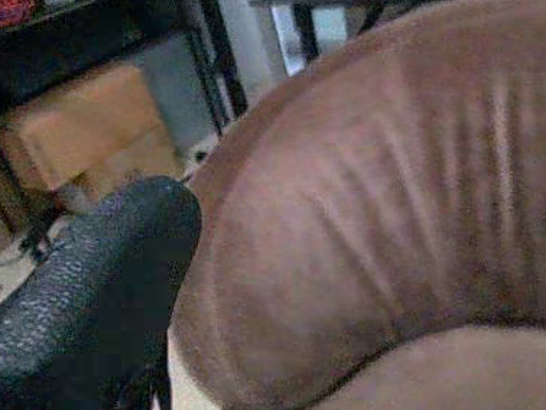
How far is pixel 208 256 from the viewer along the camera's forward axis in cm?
58.7

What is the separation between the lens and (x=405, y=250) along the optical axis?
0.641 metres

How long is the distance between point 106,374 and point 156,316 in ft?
0.044

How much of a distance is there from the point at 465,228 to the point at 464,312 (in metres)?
0.108

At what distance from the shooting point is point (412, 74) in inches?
24.71

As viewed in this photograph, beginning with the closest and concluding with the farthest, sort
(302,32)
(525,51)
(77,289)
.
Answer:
(77,289) → (525,51) → (302,32)

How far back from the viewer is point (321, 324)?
2.053ft

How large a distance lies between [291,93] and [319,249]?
177 mm

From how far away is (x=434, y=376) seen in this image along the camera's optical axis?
0.623 m

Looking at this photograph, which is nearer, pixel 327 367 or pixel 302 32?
pixel 327 367

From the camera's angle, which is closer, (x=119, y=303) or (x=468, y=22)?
(x=119, y=303)

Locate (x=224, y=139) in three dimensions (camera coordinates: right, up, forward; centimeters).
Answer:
(-5.2, 7.2, 65.2)

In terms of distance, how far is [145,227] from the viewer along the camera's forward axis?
0.268 feet

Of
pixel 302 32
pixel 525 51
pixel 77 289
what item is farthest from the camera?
pixel 302 32

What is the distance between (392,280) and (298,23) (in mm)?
508

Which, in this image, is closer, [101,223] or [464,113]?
[101,223]

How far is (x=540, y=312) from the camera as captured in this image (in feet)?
2.057

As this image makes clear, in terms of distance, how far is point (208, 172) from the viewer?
63.1cm

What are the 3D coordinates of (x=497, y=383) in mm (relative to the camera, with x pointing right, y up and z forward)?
(227, -181, 587)

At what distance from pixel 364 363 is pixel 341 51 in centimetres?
35.9

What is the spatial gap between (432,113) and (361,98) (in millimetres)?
78

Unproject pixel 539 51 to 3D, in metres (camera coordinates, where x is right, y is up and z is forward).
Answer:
(0.274, 0.158, 0.573)

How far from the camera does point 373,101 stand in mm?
631
